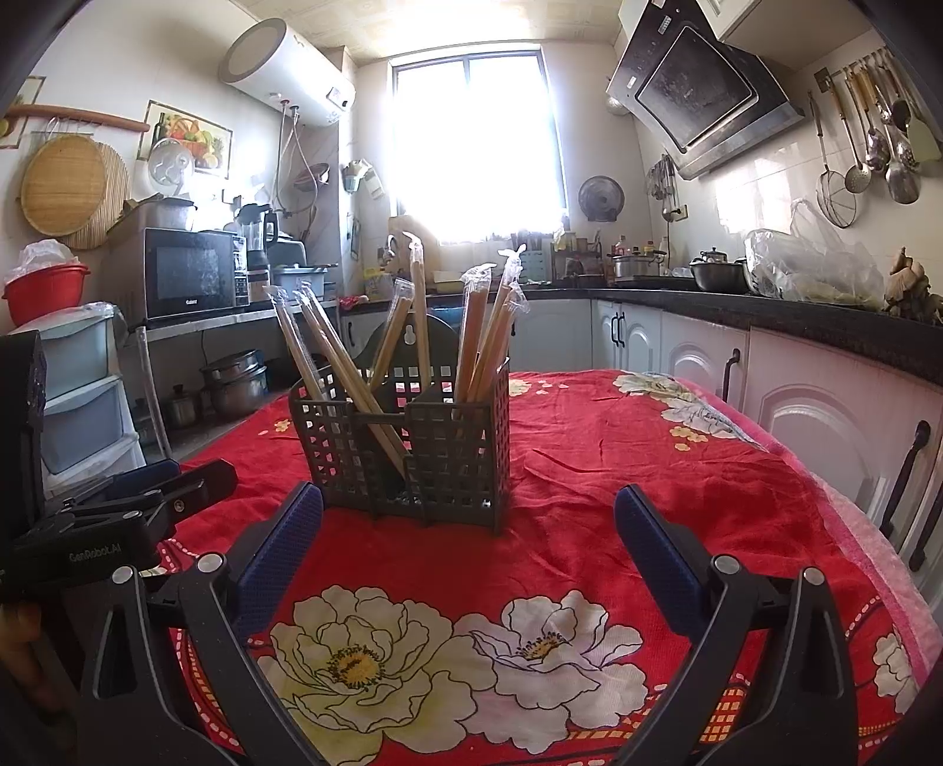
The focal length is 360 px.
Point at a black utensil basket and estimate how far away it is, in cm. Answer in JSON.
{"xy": [457, 466], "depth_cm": 25.9}
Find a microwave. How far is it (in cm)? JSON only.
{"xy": [214, 277], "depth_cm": 91.1}
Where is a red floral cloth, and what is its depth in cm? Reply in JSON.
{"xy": [440, 644], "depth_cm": 16.1}
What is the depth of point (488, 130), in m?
2.012
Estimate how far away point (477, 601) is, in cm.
19.3
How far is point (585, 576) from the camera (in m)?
0.201
